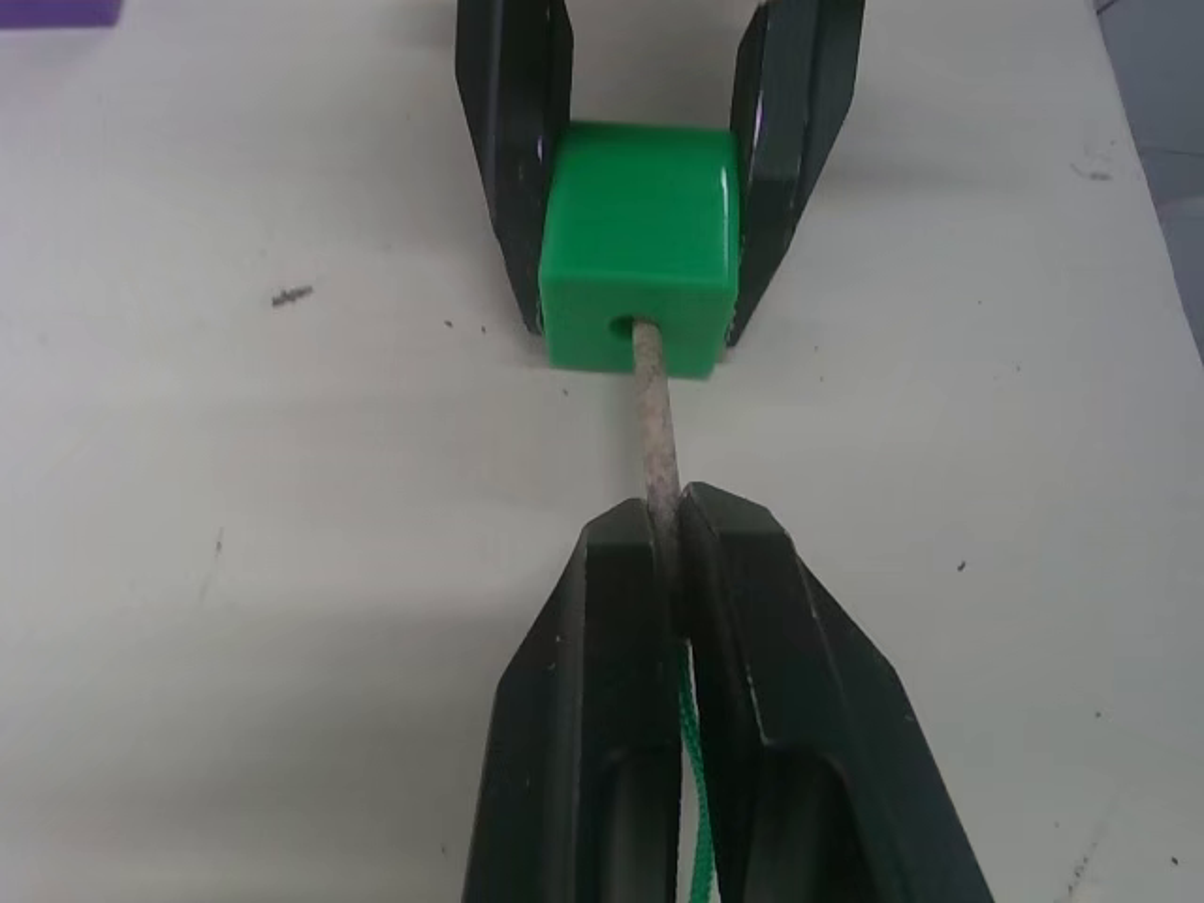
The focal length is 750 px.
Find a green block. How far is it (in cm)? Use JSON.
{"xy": [642, 230], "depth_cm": 10.3}
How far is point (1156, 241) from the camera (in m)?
0.14
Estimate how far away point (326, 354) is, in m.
0.13
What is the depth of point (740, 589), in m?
0.07
